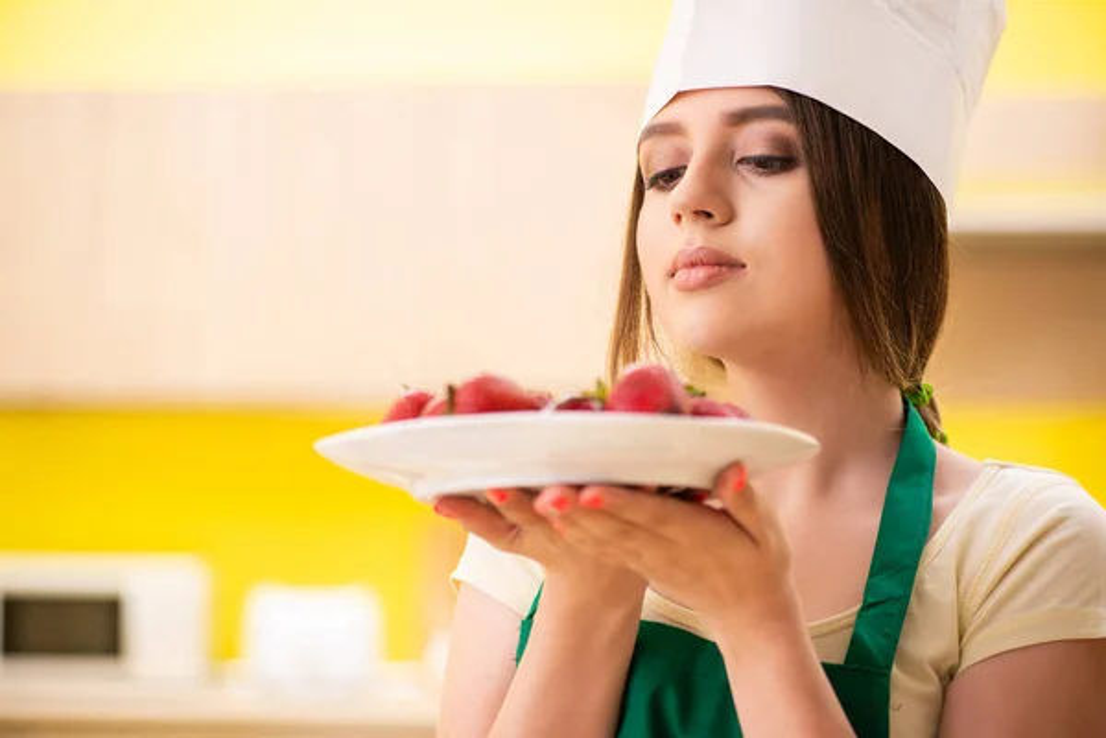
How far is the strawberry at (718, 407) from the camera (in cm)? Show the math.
Edge pixels: (689, 411), (747, 414)
Actual span ≈ 3.4 cm
Span in the image = √((747 - 689)² + (414 - 411)²) = 58 px
Focal length ≈ 2570 px
Distance = focal length · actual span / span in the image = 2570 · 3.4 / 58 = 150.7 cm
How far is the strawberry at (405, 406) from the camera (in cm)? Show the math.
Edge pixels: (382, 422), (433, 396)
Actual span ≈ 3.6 cm
Span in the image = √((433 - 382)² + (422 - 396)²) = 57 px
Distance = focal length · actual span / span in the image = 2570 · 3.6 / 57 = 162.3 cm
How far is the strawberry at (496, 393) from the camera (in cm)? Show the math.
Edge pixels: (454, 399), (548, 397)
Actual span ≈ 5.7 cm
Span in the image = √((548 - 454)² + (399 - 397)²) = 94 px
Distance = focal length · actual span / span in the image = 2570 · 5.7 / 94 = 155.8 cm
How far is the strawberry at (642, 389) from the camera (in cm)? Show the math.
Edge pixels: (606, 400), (689, 404)
Actual span ≈ 4.9 cm
Span in the image = √((689 - 606)² + (404 - 400)²) = 83 px
Distance = focal length · actual span / span in the image = 2570 · 4.9 / 83 = 151.7 cm
